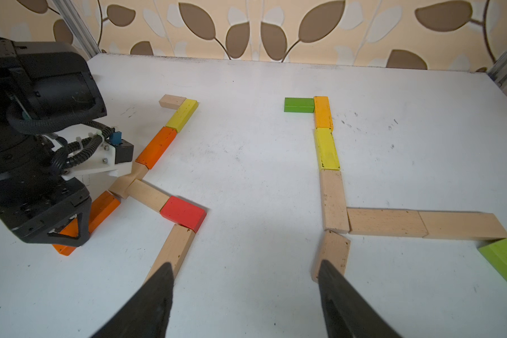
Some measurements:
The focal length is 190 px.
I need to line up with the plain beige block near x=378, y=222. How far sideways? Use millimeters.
186 mm to the right
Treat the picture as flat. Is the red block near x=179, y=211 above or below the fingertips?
above
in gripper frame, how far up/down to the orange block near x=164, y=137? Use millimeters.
34 mm down
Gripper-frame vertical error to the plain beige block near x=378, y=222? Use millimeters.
90 mm down
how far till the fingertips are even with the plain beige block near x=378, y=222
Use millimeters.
137 mm
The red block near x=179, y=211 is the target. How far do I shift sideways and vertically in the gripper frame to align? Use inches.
4 in to the left, then 4 in down
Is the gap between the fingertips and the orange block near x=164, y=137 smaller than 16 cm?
no
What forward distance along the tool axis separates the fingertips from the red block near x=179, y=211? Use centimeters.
16 cm
